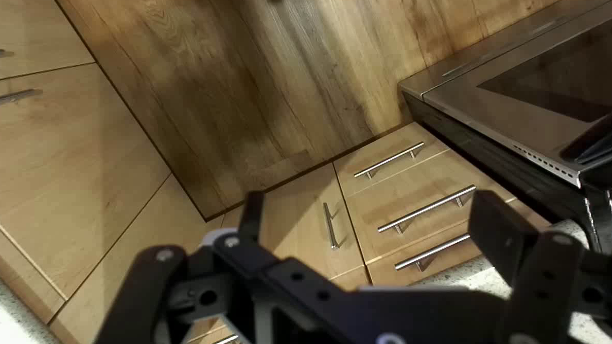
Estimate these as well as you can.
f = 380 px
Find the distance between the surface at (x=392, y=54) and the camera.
1199 millimeters

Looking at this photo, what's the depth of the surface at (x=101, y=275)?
795 millimeters

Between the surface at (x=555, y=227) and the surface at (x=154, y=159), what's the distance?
1106 millimeters

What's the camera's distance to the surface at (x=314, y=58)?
1197 millimeters

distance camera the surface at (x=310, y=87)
1233 millimeters

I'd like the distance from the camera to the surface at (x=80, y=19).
1122 millimeters

